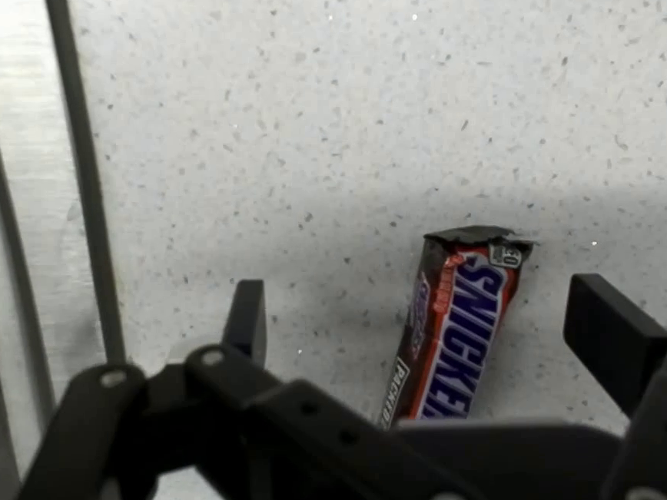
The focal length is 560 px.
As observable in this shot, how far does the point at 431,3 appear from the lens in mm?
188

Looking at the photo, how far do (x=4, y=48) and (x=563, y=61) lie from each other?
0.189 metres

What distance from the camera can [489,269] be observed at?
0.192m

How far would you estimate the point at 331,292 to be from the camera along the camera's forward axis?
213mm

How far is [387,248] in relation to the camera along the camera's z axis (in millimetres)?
210

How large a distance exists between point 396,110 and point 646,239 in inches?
4.23

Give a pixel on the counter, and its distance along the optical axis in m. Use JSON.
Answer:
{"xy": [351, 118], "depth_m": 0.196}

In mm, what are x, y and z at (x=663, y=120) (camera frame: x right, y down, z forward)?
(118, -47, 205)

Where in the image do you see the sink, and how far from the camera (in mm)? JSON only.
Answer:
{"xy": [32, 157], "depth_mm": 189}

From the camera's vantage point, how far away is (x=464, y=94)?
0.197m

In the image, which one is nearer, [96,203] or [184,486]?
[96,203]

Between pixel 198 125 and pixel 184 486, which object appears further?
pixel 184 486

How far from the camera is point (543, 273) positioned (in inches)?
8.56

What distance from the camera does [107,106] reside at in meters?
0.189

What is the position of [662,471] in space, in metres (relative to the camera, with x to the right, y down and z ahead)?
(0.043, 0.029, 0.076)

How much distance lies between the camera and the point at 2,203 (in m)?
0.194

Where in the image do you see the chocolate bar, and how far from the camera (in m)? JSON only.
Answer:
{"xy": [455, 326], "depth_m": 0.192}

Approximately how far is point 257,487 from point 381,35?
149 millimetres

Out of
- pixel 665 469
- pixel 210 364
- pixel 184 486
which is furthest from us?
pixel 184 486
